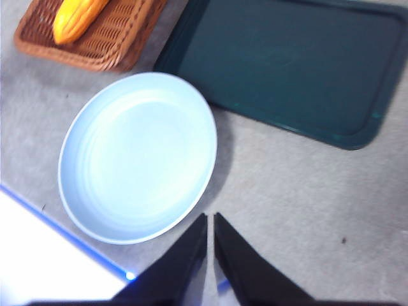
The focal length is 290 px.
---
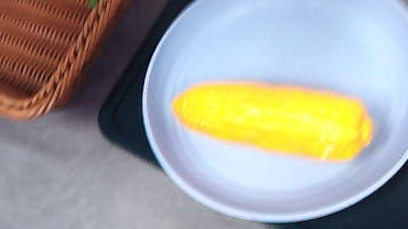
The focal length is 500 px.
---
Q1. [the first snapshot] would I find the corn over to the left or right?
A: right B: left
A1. B

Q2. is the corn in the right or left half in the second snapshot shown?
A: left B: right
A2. B

